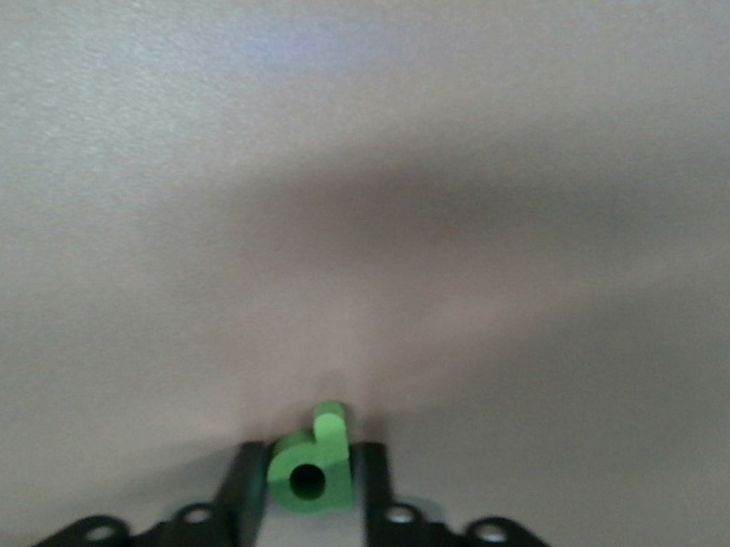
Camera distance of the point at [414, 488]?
approximately 0.161 m
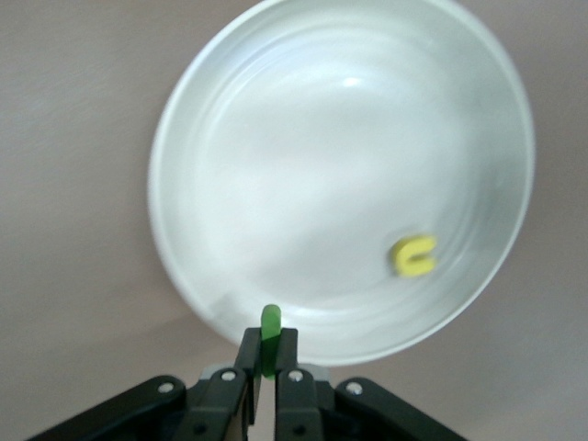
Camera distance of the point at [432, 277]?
approximately 0.219 m
